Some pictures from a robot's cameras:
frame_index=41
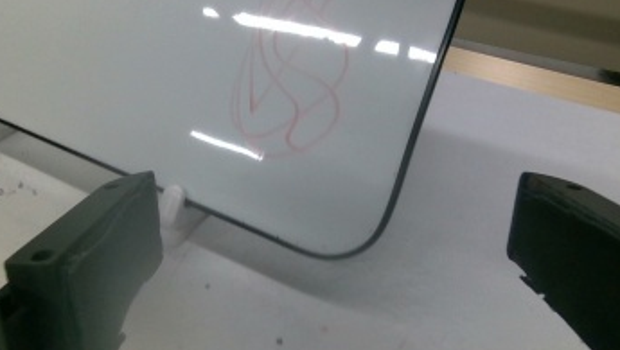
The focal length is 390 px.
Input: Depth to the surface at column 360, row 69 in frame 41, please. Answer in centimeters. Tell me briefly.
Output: The depth is 17.8 cm.
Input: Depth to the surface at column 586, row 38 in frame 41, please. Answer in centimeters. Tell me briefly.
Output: That's 123.7 cm.
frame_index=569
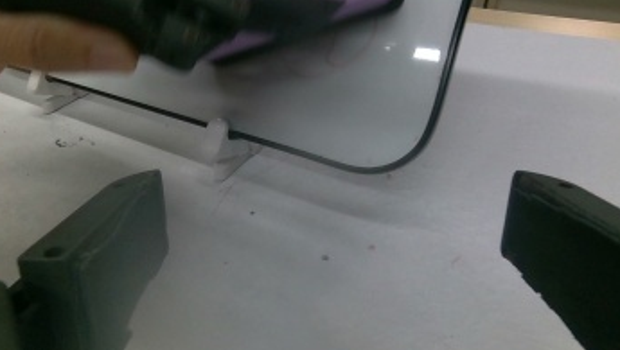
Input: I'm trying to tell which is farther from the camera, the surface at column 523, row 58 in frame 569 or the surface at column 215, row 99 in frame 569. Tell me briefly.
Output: The surface at column 523, row 58 in frame 569 is further.
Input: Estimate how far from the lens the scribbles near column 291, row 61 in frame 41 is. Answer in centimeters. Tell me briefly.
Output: Depth: 18.7 cm.
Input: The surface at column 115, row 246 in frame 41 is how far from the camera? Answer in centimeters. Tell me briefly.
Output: Roughly 7.2 cm from the viewpoint.
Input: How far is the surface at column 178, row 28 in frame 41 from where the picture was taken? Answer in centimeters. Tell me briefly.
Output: I'd say 20.3 cm.
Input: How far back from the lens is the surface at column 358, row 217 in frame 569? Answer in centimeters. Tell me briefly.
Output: I'd estimate 19.5 cm.
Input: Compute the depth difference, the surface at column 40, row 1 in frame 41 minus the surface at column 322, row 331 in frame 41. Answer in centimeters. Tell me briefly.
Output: 4.1 cm farther.
